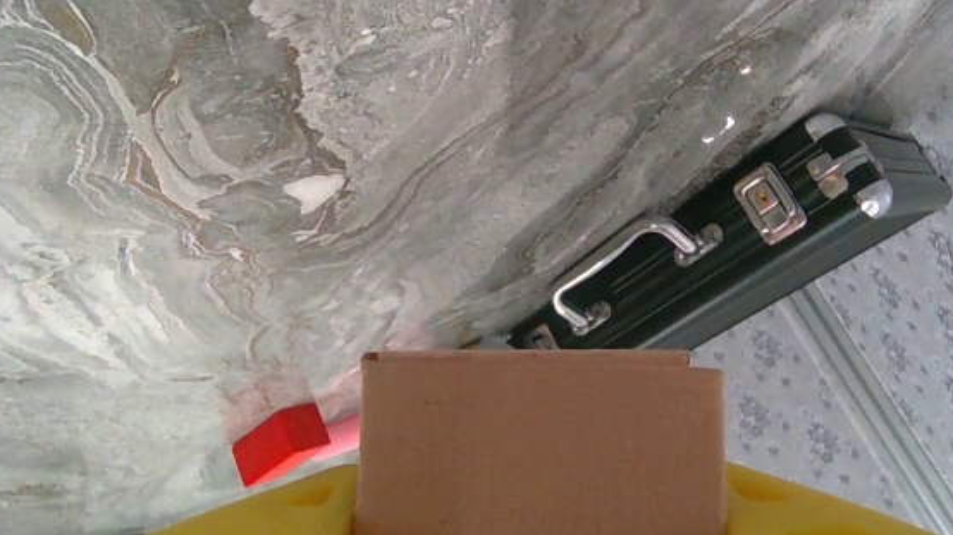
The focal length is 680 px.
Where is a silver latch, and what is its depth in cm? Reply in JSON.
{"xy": [766, 196], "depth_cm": 37.2}
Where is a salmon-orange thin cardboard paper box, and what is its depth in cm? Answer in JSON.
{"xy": [539, 513], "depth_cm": 7.3}
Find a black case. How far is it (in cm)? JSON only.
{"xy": [830, 188], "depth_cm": 35.5}
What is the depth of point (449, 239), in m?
0.296
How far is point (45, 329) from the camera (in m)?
0.208
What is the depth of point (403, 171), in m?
0.223
